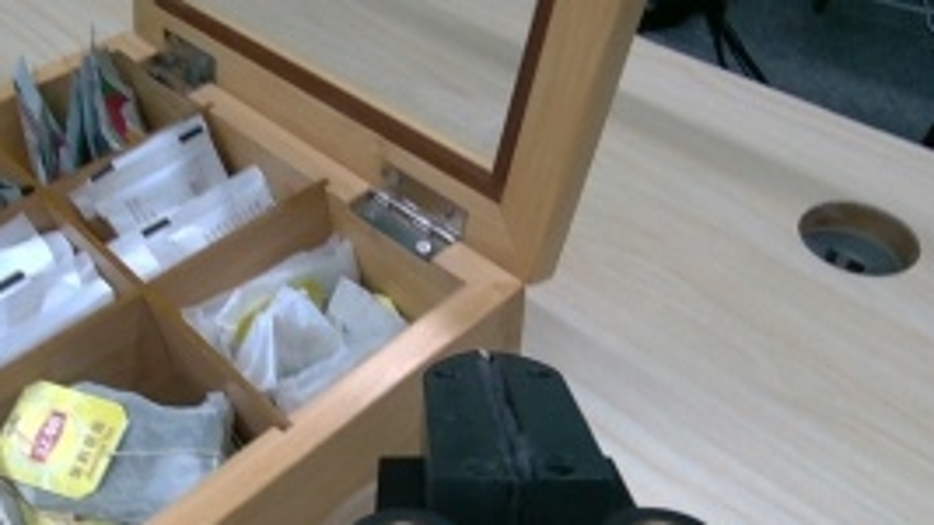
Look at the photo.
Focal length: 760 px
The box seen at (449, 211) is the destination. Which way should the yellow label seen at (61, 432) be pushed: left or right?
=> right
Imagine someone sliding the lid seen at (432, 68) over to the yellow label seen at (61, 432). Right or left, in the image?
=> left
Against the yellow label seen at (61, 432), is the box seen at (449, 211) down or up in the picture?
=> up
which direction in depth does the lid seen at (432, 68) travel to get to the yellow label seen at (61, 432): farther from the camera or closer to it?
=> closer
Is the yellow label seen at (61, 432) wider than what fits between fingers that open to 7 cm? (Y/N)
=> N
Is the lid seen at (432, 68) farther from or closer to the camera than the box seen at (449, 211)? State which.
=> farther
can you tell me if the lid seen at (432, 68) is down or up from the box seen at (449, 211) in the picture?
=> up
